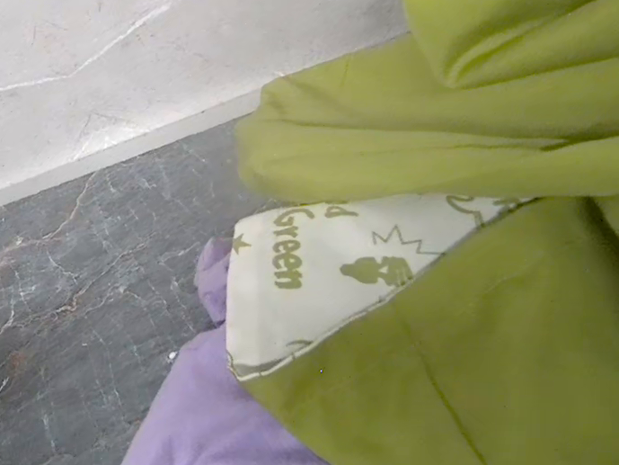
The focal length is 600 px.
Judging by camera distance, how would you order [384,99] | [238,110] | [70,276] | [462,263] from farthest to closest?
[238,110] > [70,276] > [384,99] > [462,263]

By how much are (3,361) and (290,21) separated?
290mm

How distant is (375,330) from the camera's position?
24.8 cm

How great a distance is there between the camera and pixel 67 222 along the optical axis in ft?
1.326

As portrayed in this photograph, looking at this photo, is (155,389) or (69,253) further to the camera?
(69,253)

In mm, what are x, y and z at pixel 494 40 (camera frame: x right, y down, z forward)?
(59, -63, 237)

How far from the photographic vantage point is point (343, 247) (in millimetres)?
263

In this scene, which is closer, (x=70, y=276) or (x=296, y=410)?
(x=296, y=410)

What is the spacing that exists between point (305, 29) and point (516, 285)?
25.8 centimetres

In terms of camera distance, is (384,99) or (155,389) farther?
(155,389)

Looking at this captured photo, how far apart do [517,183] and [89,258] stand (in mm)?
259

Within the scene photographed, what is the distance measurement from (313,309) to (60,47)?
0.876 ft

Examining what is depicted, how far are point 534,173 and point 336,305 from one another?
81 mm

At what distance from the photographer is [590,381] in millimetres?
226

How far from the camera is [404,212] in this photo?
26.4 centimetres

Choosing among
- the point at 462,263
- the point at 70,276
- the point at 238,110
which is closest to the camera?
the point at 462,263

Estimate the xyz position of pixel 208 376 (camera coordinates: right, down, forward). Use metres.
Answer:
(-0.045, 0.058, 0.261)

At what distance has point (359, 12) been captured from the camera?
0.440m

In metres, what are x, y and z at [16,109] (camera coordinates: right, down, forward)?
(-0.221, -0.088, 0.416)

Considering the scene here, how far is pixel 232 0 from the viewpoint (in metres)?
0.406

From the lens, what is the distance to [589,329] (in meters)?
0.233

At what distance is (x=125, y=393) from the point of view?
323mm

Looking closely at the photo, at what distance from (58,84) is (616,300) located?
349mm
